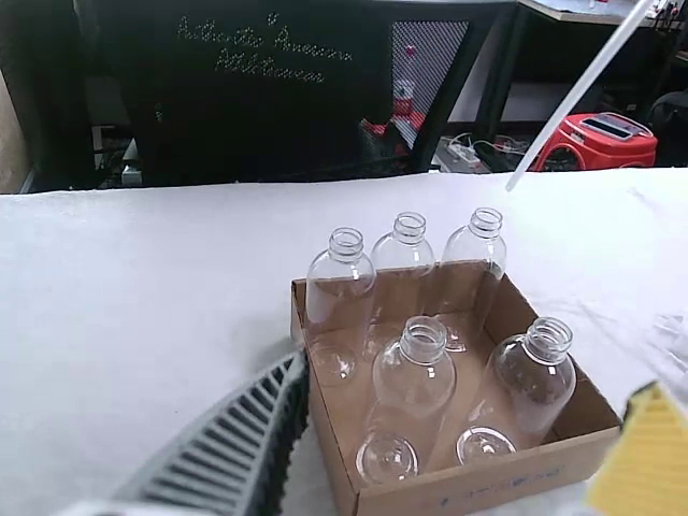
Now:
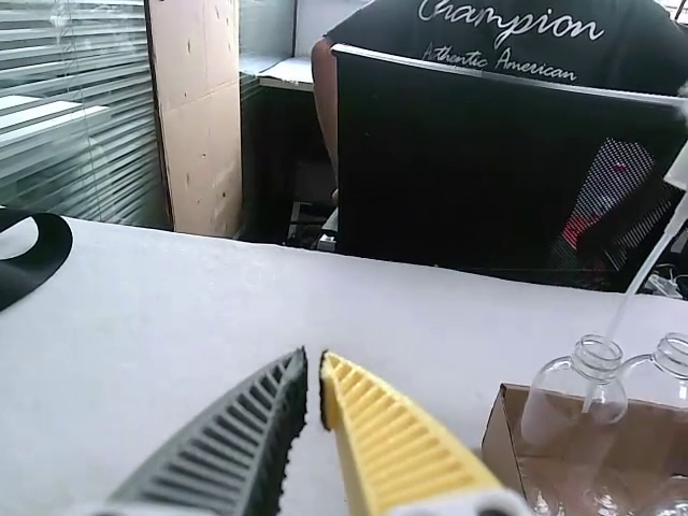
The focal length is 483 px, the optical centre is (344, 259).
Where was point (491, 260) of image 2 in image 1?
[299, 164]
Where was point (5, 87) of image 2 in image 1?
out of view
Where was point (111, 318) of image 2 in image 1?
out of view
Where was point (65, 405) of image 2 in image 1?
out of view
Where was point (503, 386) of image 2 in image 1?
[293, 282]
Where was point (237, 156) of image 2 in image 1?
[3, 90]
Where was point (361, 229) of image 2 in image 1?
[163, 154]
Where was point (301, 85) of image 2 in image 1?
out of view
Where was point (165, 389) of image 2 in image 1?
out of view
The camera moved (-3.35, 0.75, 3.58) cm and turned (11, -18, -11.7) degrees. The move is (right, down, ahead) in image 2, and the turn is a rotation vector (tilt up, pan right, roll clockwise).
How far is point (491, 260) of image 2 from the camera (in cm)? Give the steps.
Same point in image 1: (299, 164)
Lens distortion: small
Corrected for the turn = (299, 164) rotated by (-11, 18, 11.7) degrees = (462, 265)
Disparity in x = 462 − 491 = -29 px
Pixels from centre = 462 − 344 = 118 px
Depth = (focal length × move right − pixels from centre × move ahead) / disparity = (483 × (-3.35) − 118 × 3.58) / (-29) = (-1618.05 − 422.44) / (-29) = -2040.49 / (-29) = 70.4 cm
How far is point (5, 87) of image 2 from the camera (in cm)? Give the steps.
Same point in image 1: out of view, so can't triangulate
Estimated depth ≈ 67.5 cm
